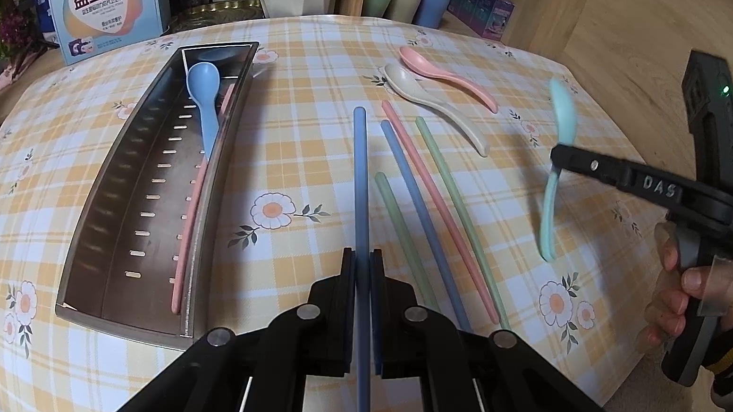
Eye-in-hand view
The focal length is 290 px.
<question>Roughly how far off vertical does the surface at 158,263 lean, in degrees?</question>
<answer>90</answer>
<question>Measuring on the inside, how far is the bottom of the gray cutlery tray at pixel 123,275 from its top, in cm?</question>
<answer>3.9</answer>
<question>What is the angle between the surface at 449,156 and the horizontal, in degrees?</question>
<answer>0</answer>
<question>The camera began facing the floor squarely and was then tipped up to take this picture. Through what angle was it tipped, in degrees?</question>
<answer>36</answer>
